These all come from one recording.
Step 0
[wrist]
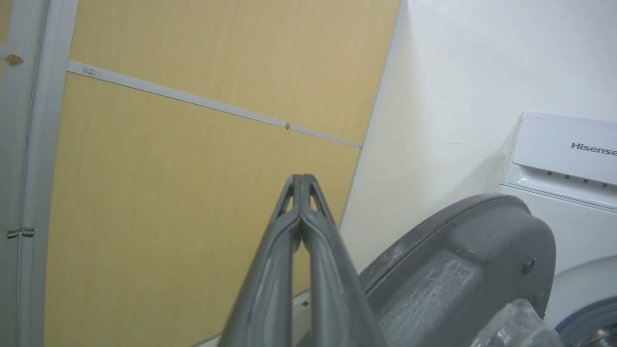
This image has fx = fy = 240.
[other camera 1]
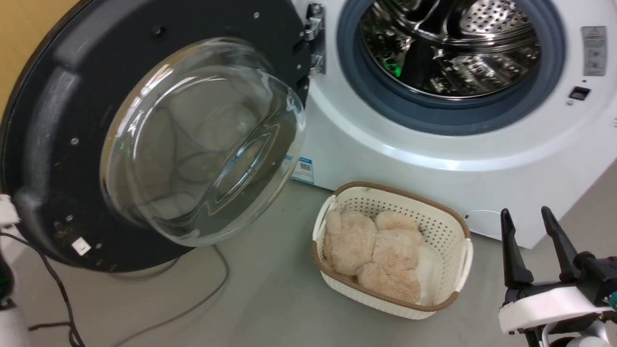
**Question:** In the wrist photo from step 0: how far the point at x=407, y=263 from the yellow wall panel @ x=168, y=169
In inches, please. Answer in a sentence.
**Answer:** The direct distance between the point at x=407, y=263 and the yellow wall panel @ x=168, y=169 works out to 20.0 inches.

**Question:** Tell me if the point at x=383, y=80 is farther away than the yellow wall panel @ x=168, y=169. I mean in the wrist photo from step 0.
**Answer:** Yes.

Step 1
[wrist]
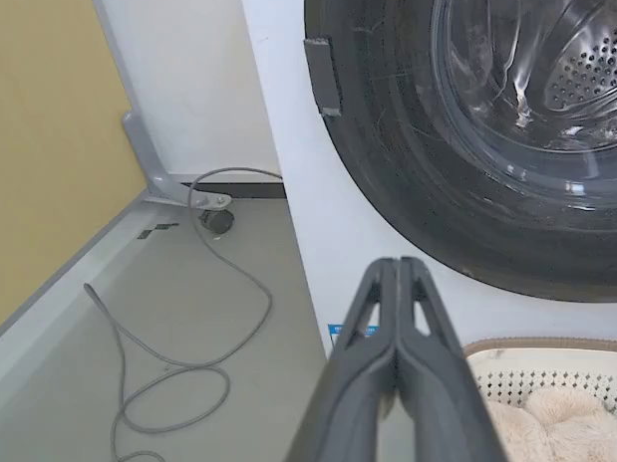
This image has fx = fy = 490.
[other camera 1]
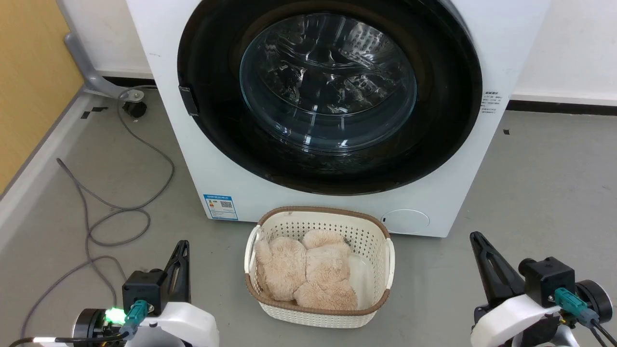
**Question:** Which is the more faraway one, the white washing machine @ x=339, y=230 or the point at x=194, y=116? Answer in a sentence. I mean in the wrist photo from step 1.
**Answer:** Of the white washing machine @ x=339, y=230 and the point at x=194, y=116, the more remote from the camera is the point at x=194, y=116.

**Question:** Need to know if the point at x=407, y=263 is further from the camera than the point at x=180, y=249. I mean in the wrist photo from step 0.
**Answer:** No.

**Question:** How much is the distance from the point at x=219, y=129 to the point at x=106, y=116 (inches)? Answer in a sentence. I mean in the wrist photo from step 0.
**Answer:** The point at x=106, y=116 lies at a distance from the point at x=219, y=129 of about 8.4 inches.

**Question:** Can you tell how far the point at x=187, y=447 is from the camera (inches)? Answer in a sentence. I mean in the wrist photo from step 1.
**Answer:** From the lens, the point at x=187, y=447 is about 27.7 inches away.

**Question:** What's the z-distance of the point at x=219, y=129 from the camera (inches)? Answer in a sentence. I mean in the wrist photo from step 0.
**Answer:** The point at x=219, y=129 appears at a camera distance of 22.1 inches.

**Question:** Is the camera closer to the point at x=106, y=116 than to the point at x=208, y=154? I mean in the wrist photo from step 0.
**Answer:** Yes.

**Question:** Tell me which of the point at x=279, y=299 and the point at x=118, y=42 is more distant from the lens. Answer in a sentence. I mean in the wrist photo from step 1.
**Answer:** From the camera's viewpoint, the farther of the point at x=279, y=299 and the point at x=118, y=42 is the point at x=118, y=42.

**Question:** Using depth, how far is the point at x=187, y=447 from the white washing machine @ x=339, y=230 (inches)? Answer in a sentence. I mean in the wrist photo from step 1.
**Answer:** The straight-line distance between the point at x=187, y=447 and the white washing machine @ x=339, y=230 is 15.6 inches.

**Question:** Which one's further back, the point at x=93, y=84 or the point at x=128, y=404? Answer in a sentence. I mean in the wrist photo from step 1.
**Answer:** Of the point at x=93, y=84 and the point at x=128, y=404, the one farther from the camera is the point at x=93, y=84.

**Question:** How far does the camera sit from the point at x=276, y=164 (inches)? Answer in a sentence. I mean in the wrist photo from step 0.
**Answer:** The camera is separated from the point at x=276, y=164 by 28.4 inches.

